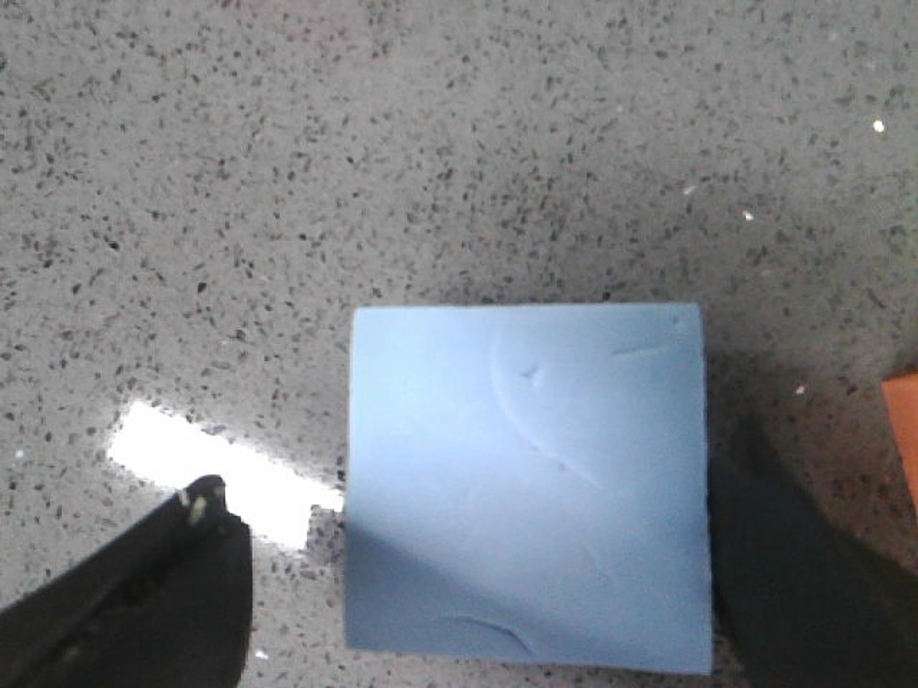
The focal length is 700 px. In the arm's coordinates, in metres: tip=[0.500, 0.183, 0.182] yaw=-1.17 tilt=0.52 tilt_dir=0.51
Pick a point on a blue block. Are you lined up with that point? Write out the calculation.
Blue block: pixel (527, 512)
Going straight down, the gripper lands at: (472, 520)
Error right in the image ≈ 0.009 m
Error up in the image ≈ 0.001 m
Image right, in the arm's axes = (cos(yaw), sin(yaw)) = (cos(-1.17), sin(-1.17)) = (0.390, -0.921)
Image up, in the arm's axes = (-sin(yaw), cos(yaw)) = (0.921, 0.390)
Move = error right × image right + error up × image up = 0.009 × (0.390, -0.921) + 0.001 × (0.921, 0.390) = (0.004, -0.008) m
Target = tip + move = (0.500, 0.183) + (0.004, -0.008) = (0.504, 0.175) m
Length of the move = √(0.004² + (-0.008)²) = 0.009 m
Lined up (within 0.02 m)? 0.009 < 0.02, so yes
